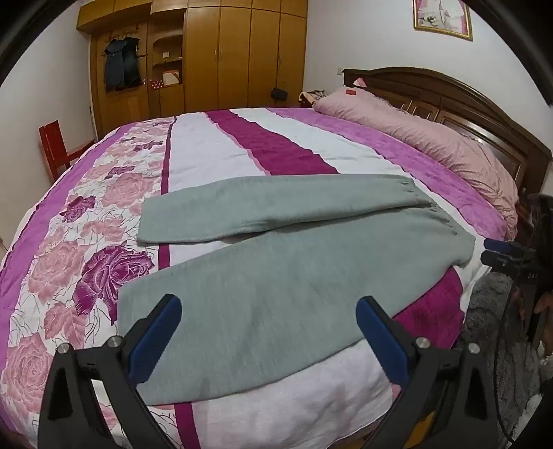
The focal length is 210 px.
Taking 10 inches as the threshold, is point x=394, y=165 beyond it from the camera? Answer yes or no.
yes

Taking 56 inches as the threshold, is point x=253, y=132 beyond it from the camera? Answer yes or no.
no

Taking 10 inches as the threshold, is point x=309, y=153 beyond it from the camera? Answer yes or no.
yes

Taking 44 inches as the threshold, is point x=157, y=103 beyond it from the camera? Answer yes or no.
yes

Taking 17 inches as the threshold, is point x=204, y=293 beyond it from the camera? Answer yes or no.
no

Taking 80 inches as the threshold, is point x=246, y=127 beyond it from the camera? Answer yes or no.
no

